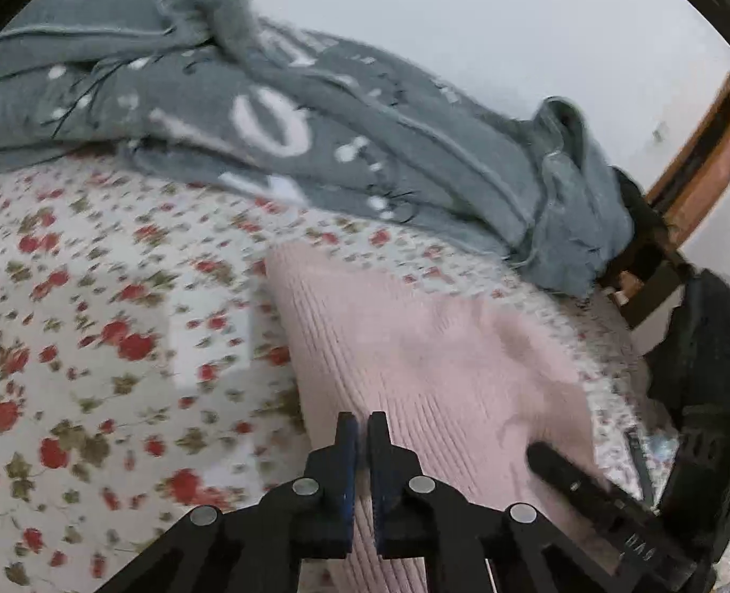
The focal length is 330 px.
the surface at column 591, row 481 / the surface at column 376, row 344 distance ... 156 millimeters
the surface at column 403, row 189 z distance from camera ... 409 millimeters
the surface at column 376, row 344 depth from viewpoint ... 173 millimeters
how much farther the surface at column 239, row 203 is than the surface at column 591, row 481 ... 185 millimeters
